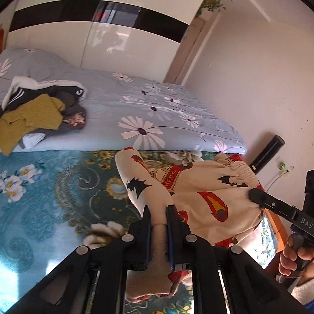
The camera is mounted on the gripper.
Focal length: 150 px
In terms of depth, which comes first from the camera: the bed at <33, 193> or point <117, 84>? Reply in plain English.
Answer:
Of the bed at <33, 193> and point <117, 84>, the camera is closer to the bed at <33, 193>.
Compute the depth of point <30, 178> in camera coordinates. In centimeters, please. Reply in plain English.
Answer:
The z-distance from the camera to point <30, 178> is 34.5 centimeters.
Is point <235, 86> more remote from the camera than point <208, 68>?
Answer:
No.
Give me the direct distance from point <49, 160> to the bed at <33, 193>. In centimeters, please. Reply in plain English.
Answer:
Going straight from point <49, 160> to the bed at <33, 193> covers 13.8 centimeters.
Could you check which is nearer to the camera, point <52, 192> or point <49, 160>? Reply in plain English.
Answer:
Looking at point <52, 192> and point <49, 160>, what sits nearer the lens is point <52, 192>.
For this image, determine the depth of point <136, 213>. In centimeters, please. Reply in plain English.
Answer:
The scene depth at point <136, 213> is 39.7 centimeters.
